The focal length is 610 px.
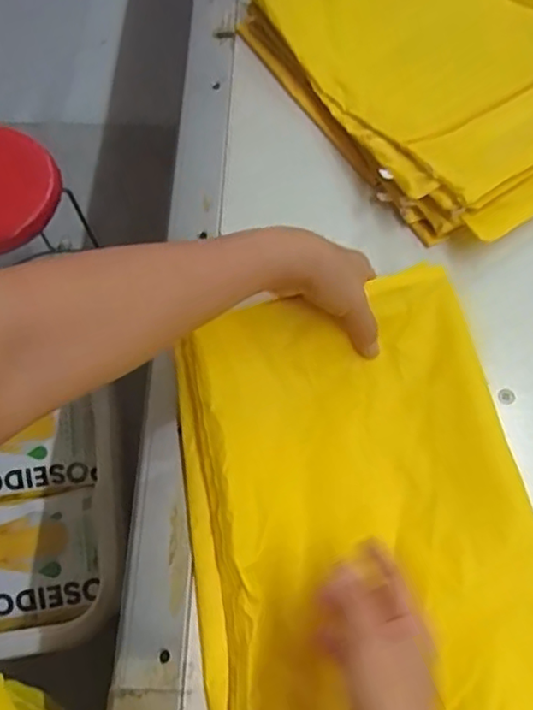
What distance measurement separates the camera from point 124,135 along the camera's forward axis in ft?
5.47

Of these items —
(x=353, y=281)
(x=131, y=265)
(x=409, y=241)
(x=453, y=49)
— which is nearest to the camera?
(x=131, y=265)

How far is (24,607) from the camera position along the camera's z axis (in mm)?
1072

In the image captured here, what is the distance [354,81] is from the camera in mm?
636

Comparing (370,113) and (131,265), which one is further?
(370,113)

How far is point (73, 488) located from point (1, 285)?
3.065 feet

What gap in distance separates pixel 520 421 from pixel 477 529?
10.9 centimetres

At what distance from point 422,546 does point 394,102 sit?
1.388 ft

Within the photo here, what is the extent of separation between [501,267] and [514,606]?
299 millimetres

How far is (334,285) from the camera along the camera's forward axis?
440mm

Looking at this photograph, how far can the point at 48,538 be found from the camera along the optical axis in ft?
3.63

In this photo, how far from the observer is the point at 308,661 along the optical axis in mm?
401

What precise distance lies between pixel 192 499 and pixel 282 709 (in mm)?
161

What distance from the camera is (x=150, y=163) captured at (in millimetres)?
1696

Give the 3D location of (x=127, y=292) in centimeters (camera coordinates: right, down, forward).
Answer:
(-7.7, -3.3, 34.2)

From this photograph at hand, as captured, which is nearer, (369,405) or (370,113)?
(369,405)

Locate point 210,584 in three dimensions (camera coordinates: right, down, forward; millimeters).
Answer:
(-41, 170, 439)

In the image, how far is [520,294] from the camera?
55.2 cm

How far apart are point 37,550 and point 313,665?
845 mm

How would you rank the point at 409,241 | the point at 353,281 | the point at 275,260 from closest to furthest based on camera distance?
1. the point at 275,260
2. the point at 353,281
3. the point at 409,241

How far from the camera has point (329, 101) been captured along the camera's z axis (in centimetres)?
63.0

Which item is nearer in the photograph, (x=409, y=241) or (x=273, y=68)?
(x=409, y=241)

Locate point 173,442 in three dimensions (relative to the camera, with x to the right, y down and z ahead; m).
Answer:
(-0.076, 0.073, 0.496)
